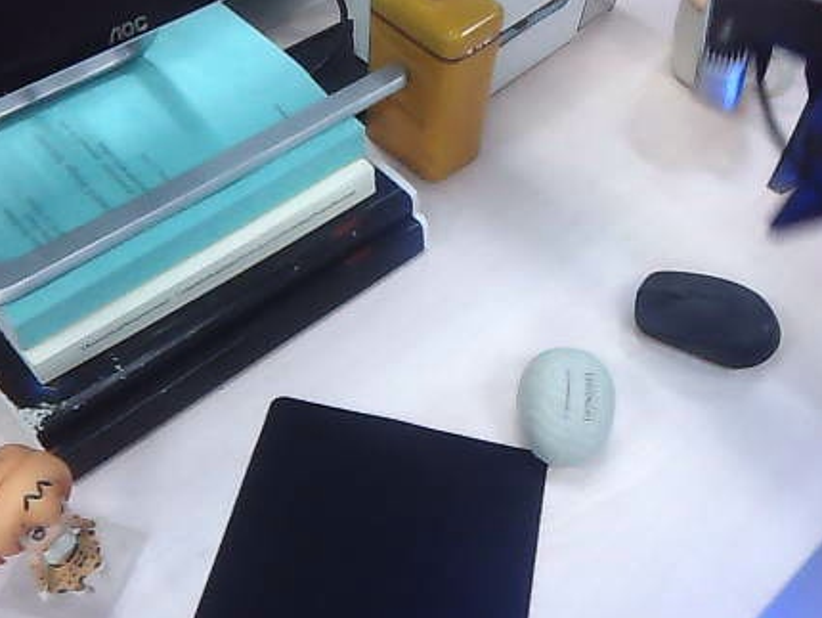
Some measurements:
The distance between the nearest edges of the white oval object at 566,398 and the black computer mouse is 73 mm.
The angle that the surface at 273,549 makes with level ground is 1°.
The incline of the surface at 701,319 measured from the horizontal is 15°.
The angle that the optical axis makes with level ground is 53°.
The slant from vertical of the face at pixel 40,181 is 90°.
